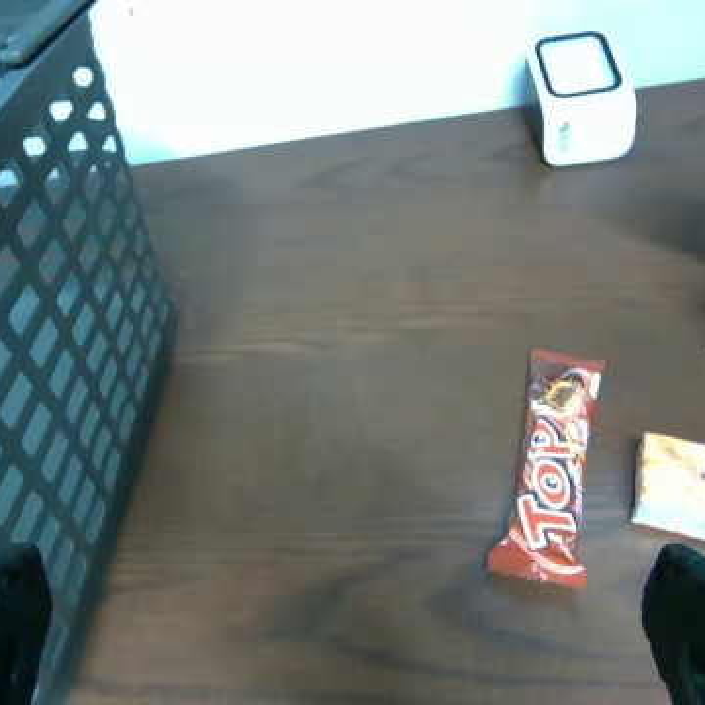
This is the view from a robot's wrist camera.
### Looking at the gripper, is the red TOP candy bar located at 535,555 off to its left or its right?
Right

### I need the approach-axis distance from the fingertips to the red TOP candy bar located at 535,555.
205 millimeters

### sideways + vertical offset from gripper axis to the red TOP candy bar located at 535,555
Right 111 millimeters; down 191 millimeters

